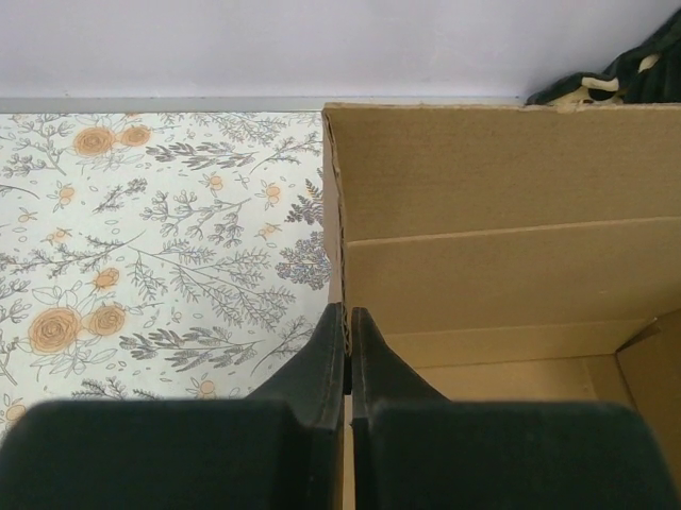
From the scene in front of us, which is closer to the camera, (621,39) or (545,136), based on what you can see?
(545,136)

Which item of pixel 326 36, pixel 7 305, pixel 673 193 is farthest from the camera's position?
pixel 326 36

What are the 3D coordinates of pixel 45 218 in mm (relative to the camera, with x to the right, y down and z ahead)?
(-271, -34, 428)

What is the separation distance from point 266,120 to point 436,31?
0.664ft

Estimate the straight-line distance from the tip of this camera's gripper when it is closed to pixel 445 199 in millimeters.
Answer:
49

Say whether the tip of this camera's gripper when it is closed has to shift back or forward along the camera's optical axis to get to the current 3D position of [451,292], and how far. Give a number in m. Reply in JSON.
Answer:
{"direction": "forward", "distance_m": 0.075}

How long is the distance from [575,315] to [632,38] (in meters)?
0.395

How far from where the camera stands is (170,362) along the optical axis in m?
0.368

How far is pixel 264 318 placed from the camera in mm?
388

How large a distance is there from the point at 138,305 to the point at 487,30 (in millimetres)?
437

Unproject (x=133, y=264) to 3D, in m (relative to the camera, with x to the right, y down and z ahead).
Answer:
(-0.182, 0.008, 0.409)

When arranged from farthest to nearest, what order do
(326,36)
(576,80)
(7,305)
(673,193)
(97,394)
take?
1. (576,80)
2. (326,36)
3. (7,305)
4. (97,394)
5. (673,193)

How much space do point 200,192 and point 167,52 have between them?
0.160 m

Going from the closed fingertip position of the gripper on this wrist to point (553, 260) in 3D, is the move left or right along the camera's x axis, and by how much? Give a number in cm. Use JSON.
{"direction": "right", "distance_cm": 9.2}

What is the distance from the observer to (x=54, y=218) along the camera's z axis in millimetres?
429

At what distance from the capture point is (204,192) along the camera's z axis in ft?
1.473

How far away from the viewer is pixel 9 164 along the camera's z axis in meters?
0.457

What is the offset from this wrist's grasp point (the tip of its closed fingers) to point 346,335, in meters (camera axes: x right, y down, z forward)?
(-0.003, 0.000, -0.031)

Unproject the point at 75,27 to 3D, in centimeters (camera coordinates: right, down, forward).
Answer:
(-25.7, -22.1, 45.2)

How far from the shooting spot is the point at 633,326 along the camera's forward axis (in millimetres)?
311

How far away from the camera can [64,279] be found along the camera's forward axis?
39.9 centimetres

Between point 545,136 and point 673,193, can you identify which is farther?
point 673,193

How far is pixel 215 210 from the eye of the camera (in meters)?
0.439

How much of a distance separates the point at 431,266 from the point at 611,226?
0.073 metres

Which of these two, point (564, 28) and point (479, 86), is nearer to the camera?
point (564, 28)

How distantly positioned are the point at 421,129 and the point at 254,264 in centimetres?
31.1

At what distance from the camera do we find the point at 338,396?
81 millimetres
